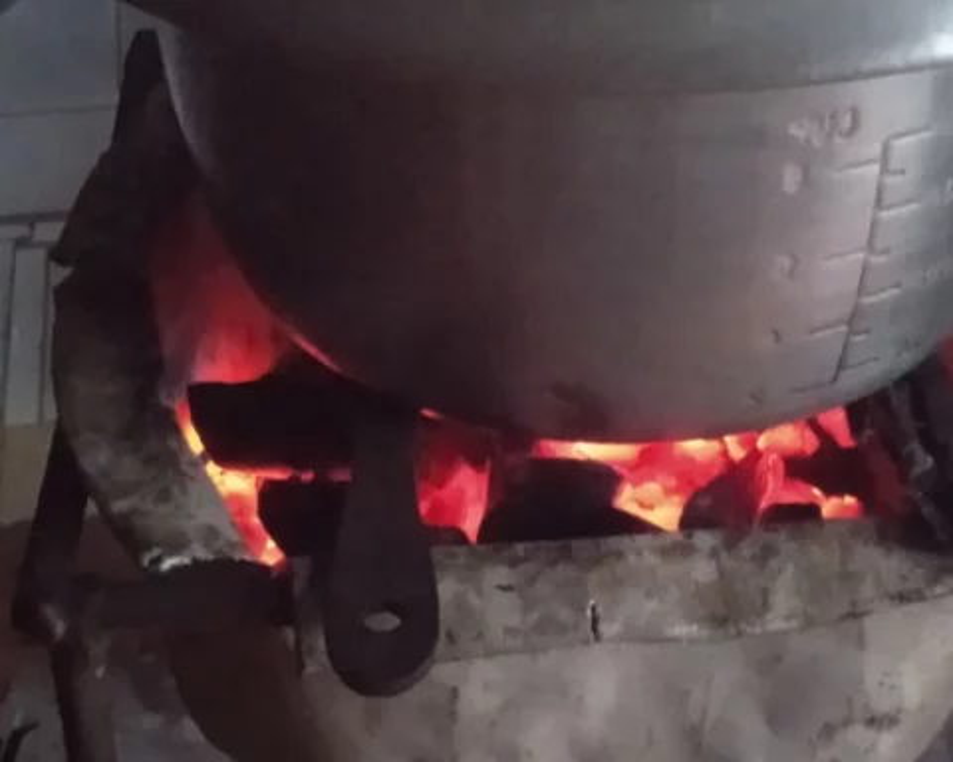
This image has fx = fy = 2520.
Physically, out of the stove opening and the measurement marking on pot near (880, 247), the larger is the stove opening.
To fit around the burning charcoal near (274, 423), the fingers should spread 3.2 centimeters.
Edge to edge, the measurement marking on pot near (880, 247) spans 1.9 centimeters.
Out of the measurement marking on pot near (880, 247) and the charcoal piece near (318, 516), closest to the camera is the measurement marking on pot.
